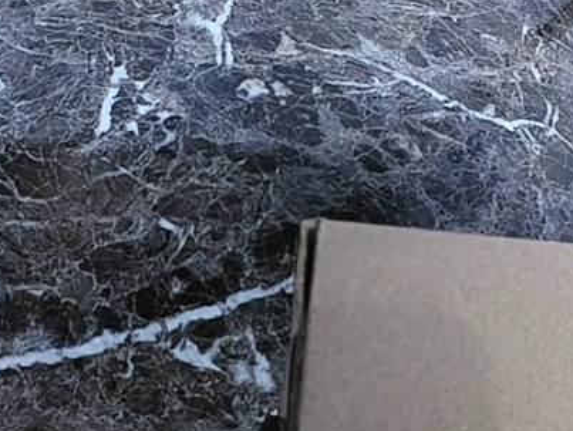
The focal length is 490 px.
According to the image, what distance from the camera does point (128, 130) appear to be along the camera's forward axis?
21.1 cm

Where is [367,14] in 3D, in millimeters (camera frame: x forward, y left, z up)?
(282, -50, 124)

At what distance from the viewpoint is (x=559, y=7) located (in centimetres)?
37.3

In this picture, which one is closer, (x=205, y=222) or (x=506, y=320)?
(x=506, y=320)

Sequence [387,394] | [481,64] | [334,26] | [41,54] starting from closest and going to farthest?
1. [387,394]
2. [41,54]
3. [334,26]
4. [481,64]

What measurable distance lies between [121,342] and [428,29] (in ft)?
0.856

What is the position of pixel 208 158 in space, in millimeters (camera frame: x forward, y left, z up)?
(219, 36, 26)

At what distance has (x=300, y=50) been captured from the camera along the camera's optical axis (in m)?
0.256

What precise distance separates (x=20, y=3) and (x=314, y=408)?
9.67 inches

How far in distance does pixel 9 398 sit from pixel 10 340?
0.92 inches

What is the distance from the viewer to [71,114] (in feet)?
0.670

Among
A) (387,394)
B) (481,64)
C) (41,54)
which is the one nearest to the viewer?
(387,394)

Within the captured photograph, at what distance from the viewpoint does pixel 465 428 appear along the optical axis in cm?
6.2

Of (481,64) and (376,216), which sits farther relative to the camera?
(481,64)

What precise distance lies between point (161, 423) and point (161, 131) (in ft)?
0.415

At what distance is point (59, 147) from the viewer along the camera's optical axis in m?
0.198

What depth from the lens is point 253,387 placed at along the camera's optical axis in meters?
0.194

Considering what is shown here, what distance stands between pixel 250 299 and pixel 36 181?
105 mm

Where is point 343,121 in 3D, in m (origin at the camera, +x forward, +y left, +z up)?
(0.249, -0.030, 0.049)

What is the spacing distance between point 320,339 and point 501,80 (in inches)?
11.53

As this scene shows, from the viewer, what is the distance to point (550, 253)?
0.081 metres

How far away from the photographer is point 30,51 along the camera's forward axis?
0.677 feet

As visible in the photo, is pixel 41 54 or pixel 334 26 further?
pixel 334 26
